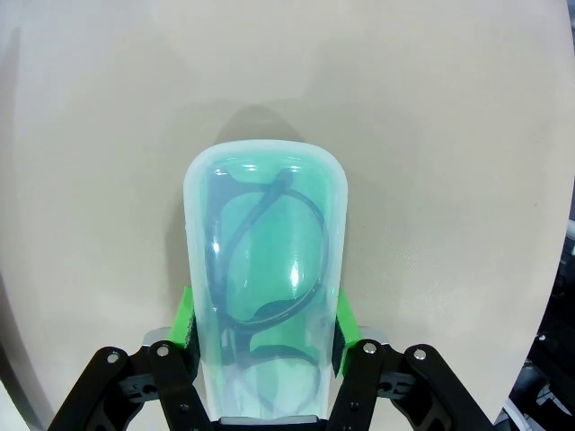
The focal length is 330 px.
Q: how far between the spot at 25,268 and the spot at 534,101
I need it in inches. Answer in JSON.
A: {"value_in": 11.9}
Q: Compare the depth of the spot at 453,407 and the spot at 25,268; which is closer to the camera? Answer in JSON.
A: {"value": "spot at 453,407"}
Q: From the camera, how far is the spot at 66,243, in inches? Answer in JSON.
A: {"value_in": 5.5}
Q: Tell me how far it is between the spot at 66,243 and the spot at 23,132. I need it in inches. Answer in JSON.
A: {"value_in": 2.5}
